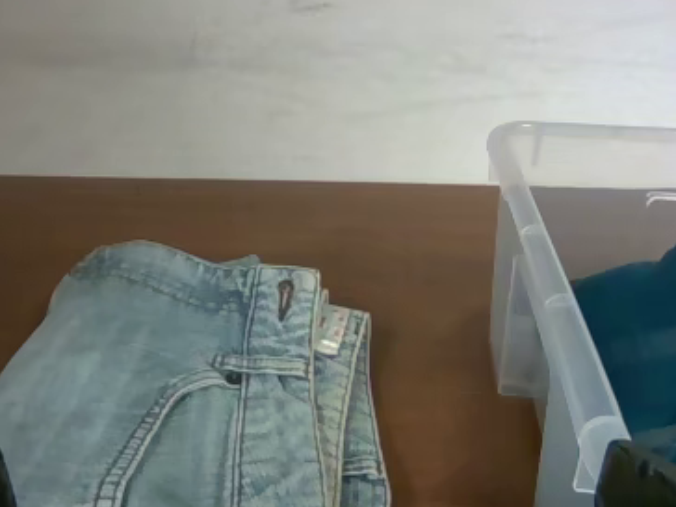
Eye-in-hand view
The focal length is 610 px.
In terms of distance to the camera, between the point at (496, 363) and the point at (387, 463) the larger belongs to the point at (496, 363).
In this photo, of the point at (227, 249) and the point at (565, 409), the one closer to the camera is the point at (565, 409).
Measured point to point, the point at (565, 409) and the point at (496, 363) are 20.8 cm apart.
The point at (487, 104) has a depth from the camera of 59.4 cm.
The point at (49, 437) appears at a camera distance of 26.9 cm.
